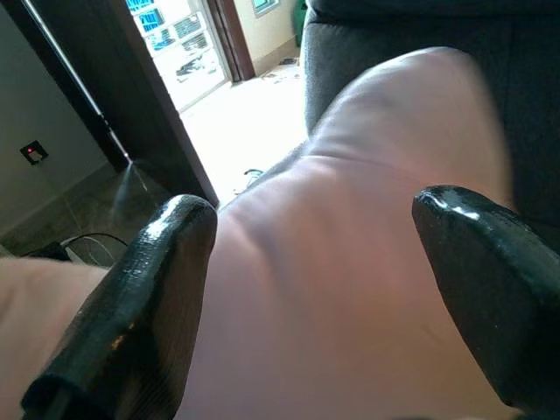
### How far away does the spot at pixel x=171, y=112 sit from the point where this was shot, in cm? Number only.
92.6

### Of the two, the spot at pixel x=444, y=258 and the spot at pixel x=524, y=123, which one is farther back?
spot at pixel x=524, y=123

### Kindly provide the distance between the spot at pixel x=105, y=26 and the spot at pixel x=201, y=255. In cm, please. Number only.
100.2

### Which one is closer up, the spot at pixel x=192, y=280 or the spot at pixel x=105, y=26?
spot at pixel x=192, y=280

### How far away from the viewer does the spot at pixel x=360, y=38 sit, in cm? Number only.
44.8

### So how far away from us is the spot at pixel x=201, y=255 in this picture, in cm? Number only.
8.9

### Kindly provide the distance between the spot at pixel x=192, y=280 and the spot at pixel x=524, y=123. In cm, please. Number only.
38.3

